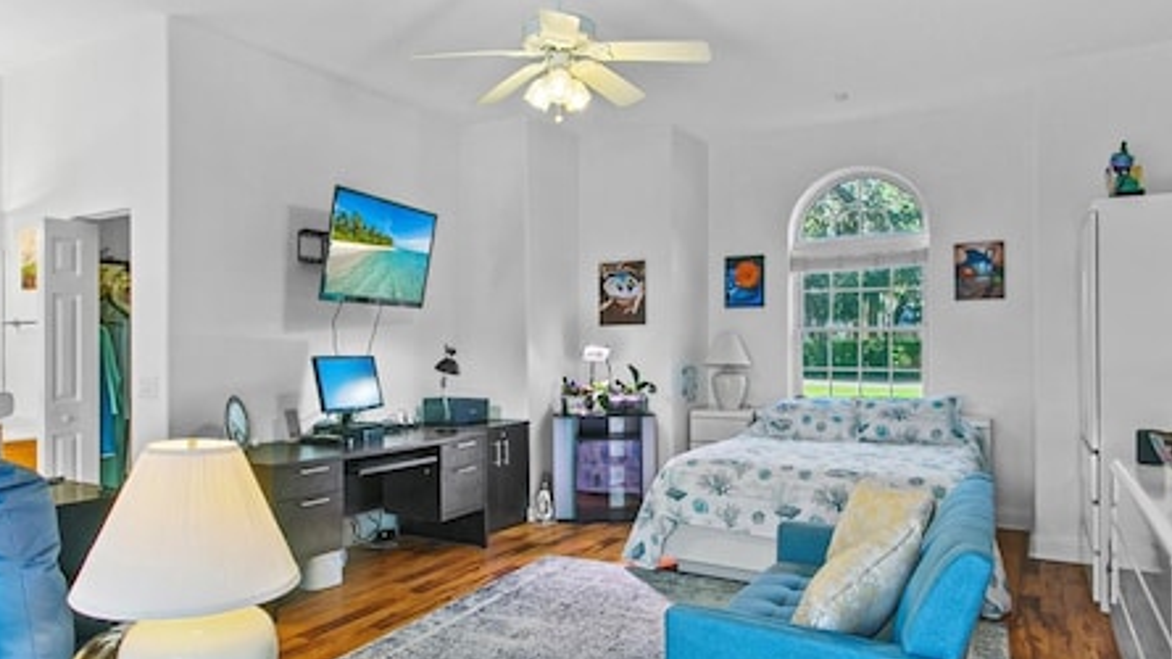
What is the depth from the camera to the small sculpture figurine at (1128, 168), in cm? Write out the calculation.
Opposite edges: (1125, 141), (1125, 196)
Real size across the view ≈ 28.3 cm
Size in the image = 196 − 141 = 55 px
Focal length ≈ 820 px
Distance = focal length × real size ÷ size in the image = 820 × 28.3 ÷ 55 = 421.9 cm
